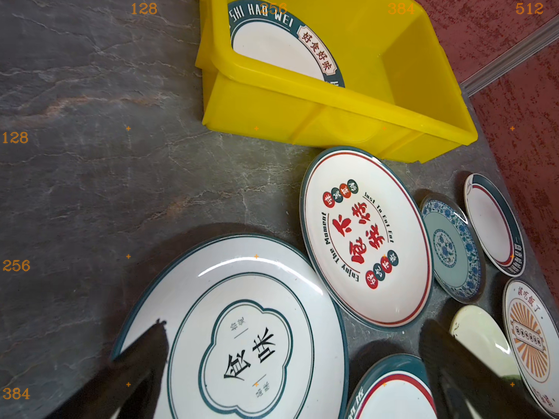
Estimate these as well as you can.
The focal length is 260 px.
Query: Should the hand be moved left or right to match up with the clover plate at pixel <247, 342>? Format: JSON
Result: {"value": "left"}
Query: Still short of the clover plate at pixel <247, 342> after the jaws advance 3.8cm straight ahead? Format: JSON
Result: {"value": true}
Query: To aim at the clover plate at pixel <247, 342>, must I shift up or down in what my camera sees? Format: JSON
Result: {"value": "down"}
